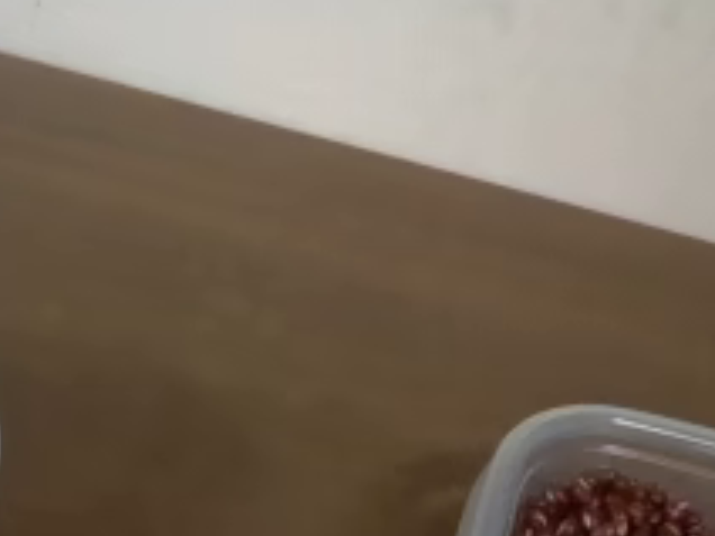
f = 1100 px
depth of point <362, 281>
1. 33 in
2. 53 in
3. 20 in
3.
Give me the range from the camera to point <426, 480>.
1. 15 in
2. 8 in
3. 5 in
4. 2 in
1.
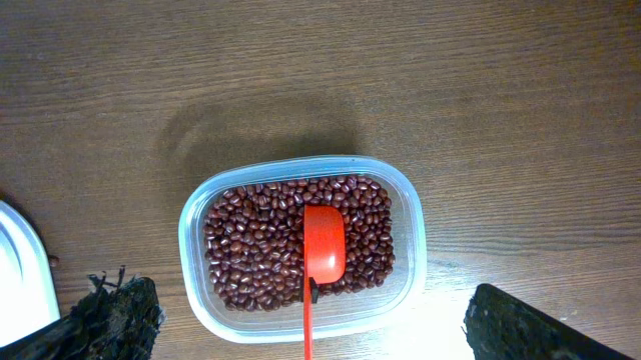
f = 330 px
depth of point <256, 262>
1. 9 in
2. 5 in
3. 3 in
1.
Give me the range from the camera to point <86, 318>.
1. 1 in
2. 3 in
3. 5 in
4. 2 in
2.
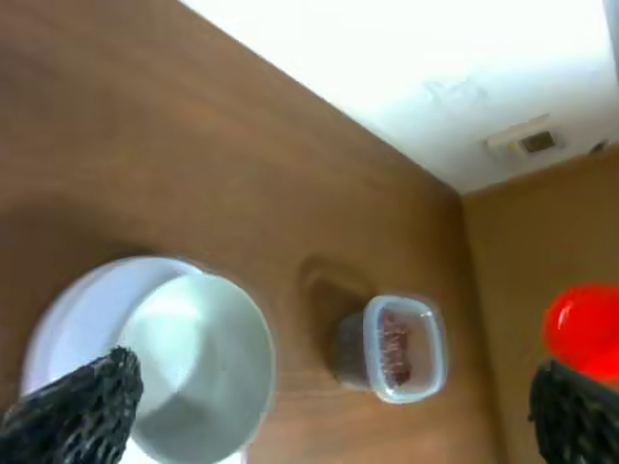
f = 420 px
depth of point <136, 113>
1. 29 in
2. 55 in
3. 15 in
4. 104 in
3.
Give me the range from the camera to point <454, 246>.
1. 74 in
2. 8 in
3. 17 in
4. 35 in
4.
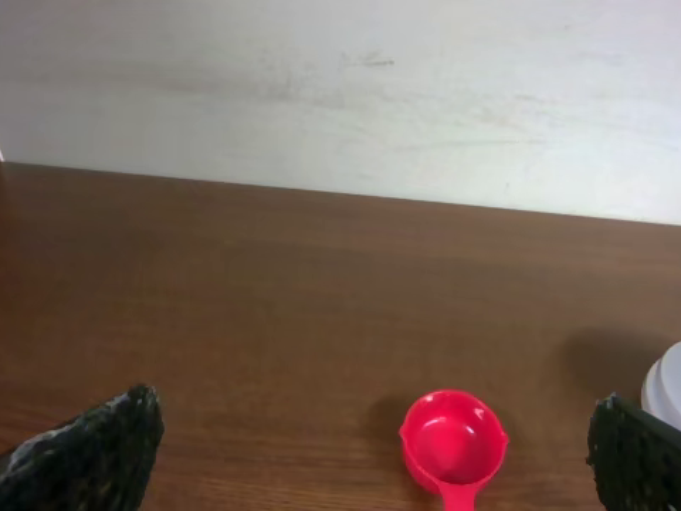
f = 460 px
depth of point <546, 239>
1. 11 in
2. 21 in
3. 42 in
2.
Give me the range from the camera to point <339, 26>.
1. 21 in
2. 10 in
1.
